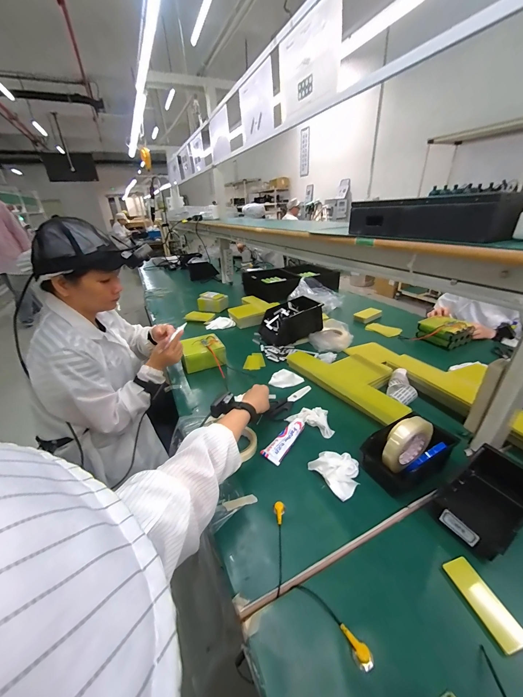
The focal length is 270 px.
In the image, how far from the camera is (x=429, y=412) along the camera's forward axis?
68.0 cm

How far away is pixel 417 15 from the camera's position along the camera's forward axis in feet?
2.41

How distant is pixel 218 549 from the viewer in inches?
17.22

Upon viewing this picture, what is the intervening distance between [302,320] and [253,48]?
1169 millimetres

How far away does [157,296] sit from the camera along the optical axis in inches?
68.45

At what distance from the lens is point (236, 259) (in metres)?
2.78

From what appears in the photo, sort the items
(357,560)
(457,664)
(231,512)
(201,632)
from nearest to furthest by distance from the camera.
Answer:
(457,664)
(357,560)
(231,512)
(201,632)

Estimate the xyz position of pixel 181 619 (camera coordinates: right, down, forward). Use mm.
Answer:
(-173, 589, 580)

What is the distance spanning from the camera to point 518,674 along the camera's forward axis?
1.008 ft

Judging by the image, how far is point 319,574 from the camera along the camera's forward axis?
0.40 meters

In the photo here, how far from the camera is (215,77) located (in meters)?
1.36

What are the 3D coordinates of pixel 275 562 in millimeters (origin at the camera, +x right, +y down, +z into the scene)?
(22, 334, 416)

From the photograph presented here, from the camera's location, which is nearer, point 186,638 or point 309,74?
point 186,638

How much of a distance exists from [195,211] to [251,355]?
5.166ft

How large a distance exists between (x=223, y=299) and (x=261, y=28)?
1056 millimetres

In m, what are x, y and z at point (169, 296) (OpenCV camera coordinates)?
(-0.594, -0.337, 1.733)

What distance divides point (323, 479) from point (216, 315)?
0.99m

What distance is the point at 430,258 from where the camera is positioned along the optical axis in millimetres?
473

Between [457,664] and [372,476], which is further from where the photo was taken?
[372,476]

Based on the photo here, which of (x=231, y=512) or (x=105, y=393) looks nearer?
(x=231, y=512)

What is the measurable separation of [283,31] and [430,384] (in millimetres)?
1114

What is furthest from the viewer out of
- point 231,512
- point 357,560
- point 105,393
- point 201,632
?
point 105,393

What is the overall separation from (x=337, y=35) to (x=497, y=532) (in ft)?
3.72
